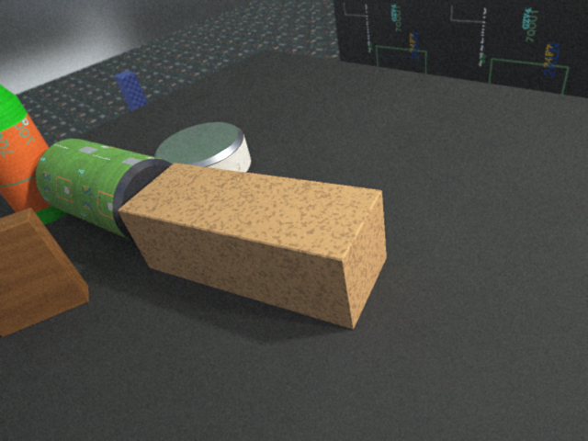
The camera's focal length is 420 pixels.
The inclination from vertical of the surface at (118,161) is 90°.
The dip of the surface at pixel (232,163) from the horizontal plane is 90°.
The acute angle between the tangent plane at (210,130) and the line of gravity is 90°.
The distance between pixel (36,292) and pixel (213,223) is 13.4 cm.
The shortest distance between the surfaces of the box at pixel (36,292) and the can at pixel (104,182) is 3.6 cm.
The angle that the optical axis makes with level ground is 38°.
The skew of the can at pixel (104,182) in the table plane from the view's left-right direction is 34°.
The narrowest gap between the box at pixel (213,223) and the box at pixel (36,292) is 4.5 cm.
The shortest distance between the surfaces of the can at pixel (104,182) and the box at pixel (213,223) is 0.6 cm.
